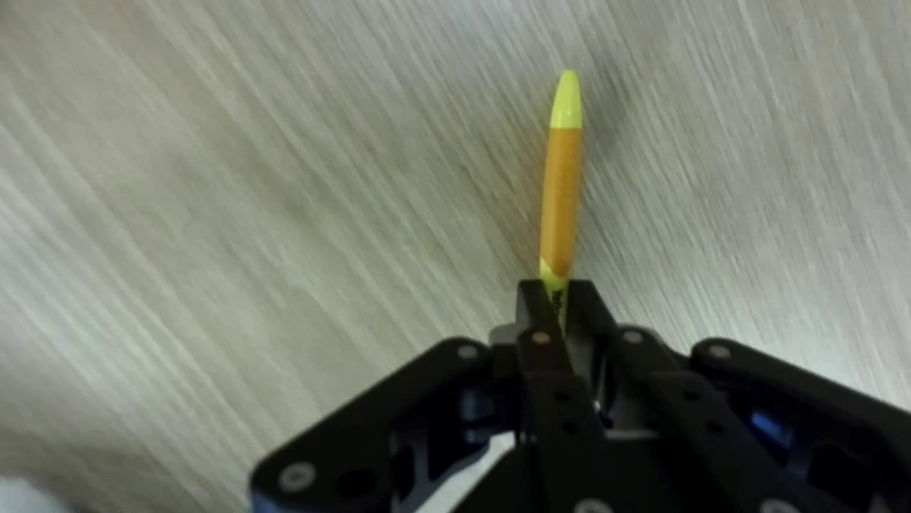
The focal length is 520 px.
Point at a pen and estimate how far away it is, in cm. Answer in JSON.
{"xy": [562, 192], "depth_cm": 16.0}
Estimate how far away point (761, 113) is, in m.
0.163
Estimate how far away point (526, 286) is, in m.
0.162
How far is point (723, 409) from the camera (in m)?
0.094
